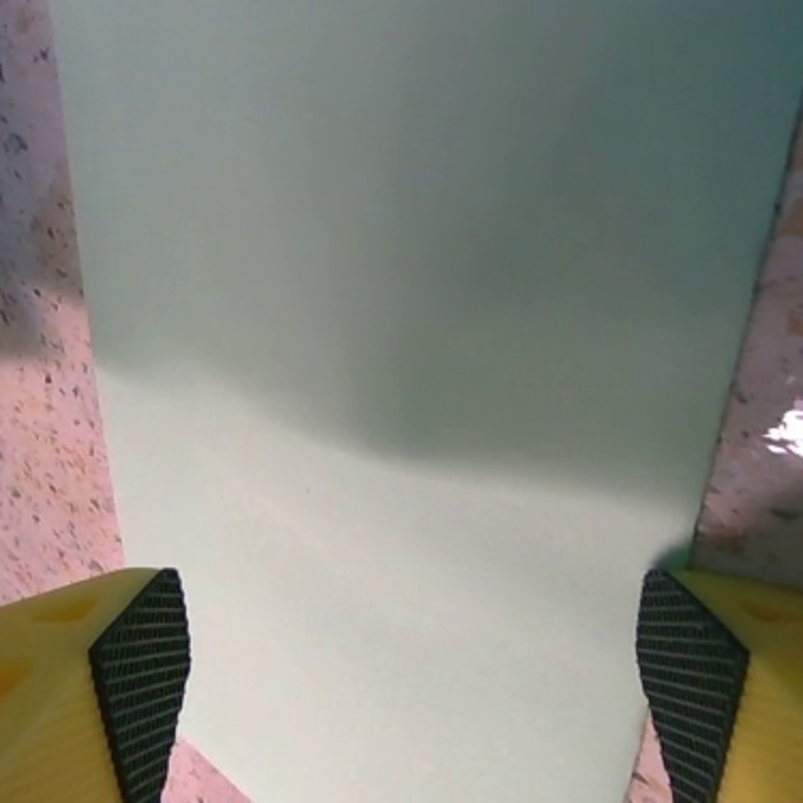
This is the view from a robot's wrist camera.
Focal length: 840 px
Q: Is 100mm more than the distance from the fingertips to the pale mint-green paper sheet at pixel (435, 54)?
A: yes
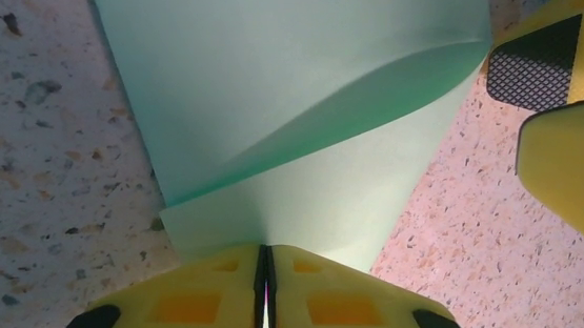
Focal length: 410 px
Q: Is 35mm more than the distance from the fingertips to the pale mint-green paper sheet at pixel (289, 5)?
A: no
